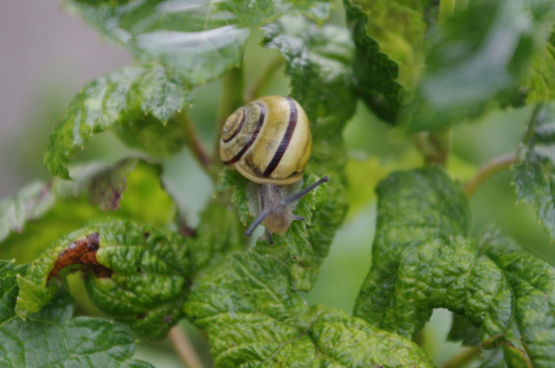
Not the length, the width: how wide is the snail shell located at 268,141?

2.0 cm

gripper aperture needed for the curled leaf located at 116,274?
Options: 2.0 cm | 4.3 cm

2.0 cm

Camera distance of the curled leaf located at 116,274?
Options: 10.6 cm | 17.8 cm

17.8 cm

